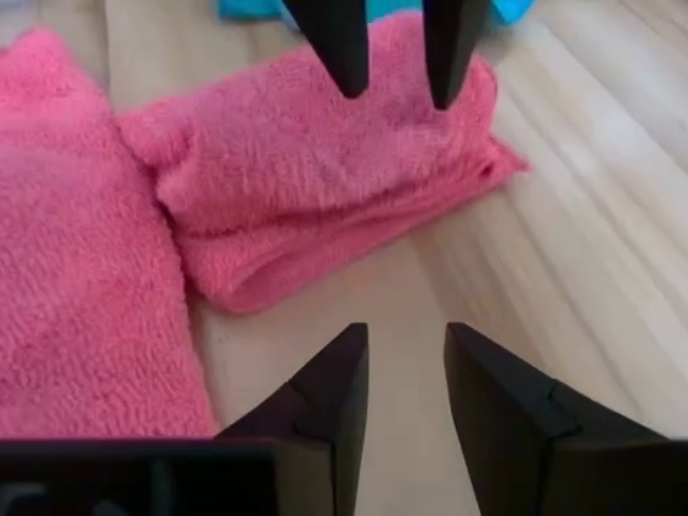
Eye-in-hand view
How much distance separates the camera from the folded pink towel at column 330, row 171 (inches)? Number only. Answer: 6.9
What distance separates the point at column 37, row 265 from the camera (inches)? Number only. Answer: 5.2
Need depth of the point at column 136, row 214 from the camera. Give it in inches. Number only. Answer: 6.4
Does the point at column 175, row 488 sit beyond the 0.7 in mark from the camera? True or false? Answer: true
